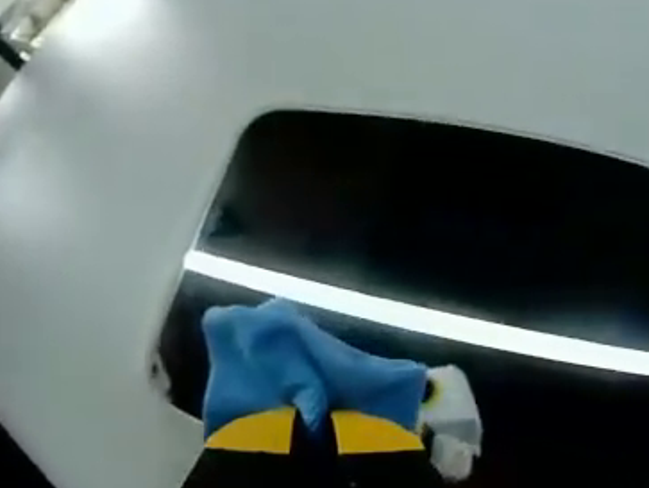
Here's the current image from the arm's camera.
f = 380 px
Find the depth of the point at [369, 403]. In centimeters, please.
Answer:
11.1 cm
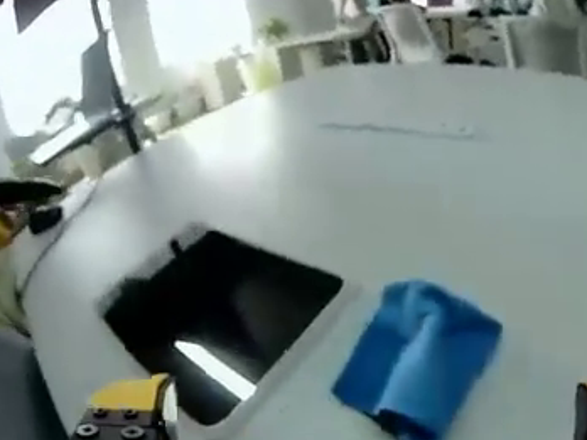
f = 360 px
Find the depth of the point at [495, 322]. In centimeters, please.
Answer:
19.4 cm
